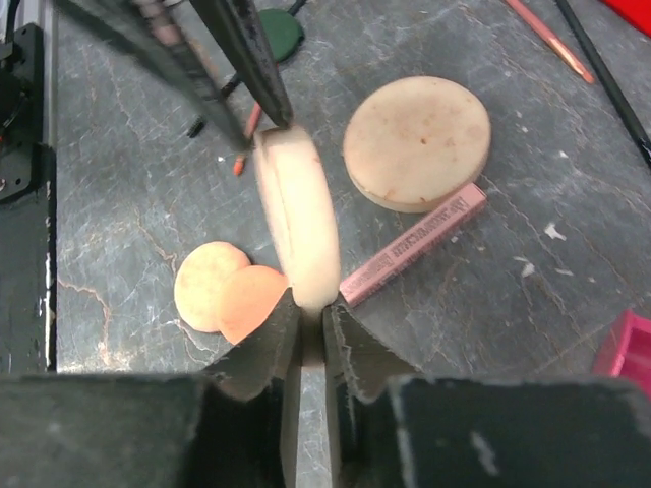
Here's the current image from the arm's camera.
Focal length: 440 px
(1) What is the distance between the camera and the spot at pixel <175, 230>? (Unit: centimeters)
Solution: Somewhere near 32.2 cm.
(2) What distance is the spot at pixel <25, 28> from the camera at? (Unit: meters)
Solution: It's 0.443 m away.
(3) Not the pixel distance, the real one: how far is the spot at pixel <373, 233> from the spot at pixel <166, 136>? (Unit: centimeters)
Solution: Best guess: 19.5 cm.
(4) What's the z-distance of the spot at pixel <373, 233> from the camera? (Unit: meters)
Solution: 0.272 m from the camera.
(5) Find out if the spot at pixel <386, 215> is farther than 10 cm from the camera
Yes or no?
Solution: Yes.
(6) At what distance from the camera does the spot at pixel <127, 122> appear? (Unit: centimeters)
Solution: It's about 37.1 cm away.
